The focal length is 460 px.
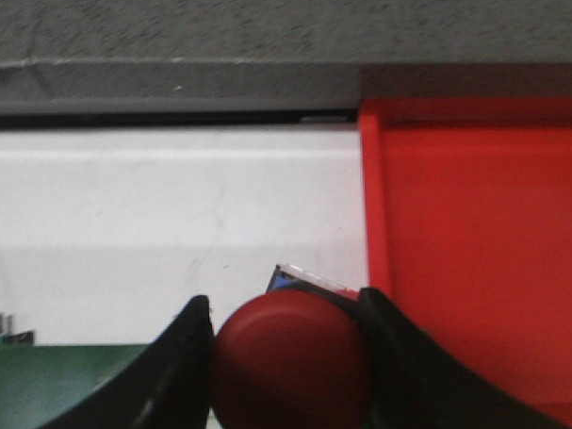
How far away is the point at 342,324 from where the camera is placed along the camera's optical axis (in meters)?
0.102

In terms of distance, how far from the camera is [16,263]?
342 millimetres

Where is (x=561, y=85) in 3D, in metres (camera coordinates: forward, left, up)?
(0.317, -0.187, 0.088)

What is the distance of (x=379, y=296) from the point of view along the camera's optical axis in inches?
4.28

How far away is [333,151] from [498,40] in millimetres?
139

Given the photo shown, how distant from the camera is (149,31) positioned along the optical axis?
0.303 metres

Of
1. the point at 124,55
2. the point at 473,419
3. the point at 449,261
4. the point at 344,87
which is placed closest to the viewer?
the point at 473,419

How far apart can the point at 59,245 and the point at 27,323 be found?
0.058 meters

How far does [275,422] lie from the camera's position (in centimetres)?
9.4

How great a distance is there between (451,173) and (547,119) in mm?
93

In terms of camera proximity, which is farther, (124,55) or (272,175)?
(272,175)

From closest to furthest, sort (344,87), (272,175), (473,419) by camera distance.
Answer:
(473,419)
(344,87)
(272,175)

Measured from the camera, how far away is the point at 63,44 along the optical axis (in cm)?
29.9

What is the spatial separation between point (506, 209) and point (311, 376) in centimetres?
30.8

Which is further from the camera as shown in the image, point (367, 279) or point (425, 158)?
point (425, 158)

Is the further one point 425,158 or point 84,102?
point 425,158

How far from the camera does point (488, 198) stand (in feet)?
1.176

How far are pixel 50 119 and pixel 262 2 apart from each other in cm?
20.5

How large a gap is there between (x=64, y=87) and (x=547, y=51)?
320 mm

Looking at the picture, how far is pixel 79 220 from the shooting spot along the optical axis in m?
0.355

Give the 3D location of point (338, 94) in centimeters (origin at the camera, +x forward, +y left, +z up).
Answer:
(32.6, -3.7, 8.4)

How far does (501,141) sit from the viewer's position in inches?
14.79

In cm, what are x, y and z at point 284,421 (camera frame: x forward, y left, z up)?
(9.4, 0.0, -4.1)
